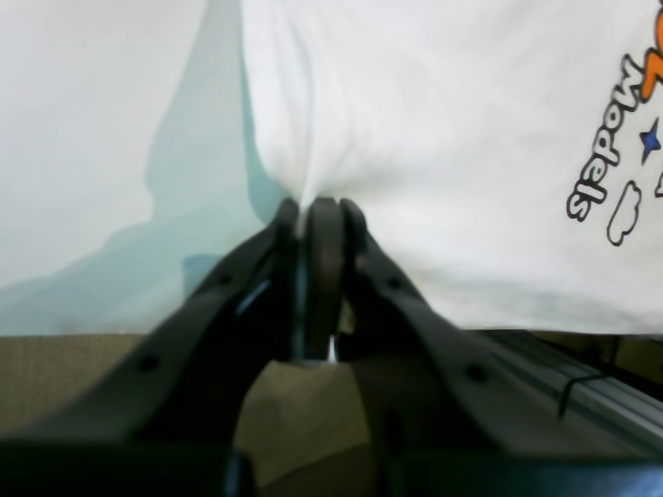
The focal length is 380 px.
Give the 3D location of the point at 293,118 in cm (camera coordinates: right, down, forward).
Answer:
(-1.3, -4.5, 13.1)

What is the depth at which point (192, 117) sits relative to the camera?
0.130m

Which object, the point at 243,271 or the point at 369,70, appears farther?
the point at 369,70

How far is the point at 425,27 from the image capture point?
0.489 feet

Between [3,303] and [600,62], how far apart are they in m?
0.282

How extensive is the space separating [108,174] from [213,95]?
0.046 m

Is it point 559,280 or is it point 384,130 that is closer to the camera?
point 384,130

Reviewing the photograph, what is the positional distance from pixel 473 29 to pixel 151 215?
14.7 cm

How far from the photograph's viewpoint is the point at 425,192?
15.8cm

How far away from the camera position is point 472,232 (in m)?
0.172

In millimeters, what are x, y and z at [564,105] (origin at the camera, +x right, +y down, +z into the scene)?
(113, -69, 187)

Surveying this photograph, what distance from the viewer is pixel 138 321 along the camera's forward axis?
0.134 meters

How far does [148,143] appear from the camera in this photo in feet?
0.428

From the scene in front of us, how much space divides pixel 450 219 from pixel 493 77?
0.208 ft

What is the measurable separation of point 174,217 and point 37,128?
50 mm

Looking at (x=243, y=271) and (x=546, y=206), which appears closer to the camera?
(x=243, y=271)

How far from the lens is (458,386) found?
6.2 cm

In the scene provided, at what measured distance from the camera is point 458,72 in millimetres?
157

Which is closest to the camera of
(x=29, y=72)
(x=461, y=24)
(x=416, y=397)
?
(x=416, y=397)

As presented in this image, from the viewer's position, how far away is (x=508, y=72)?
0.168 m

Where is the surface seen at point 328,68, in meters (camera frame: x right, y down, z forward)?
(-0.001, -0.063, 0.133)

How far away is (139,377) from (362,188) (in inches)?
4.09

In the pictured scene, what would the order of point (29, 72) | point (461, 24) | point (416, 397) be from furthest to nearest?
point (461, 24) > point (29, 72) > point (416, 397)
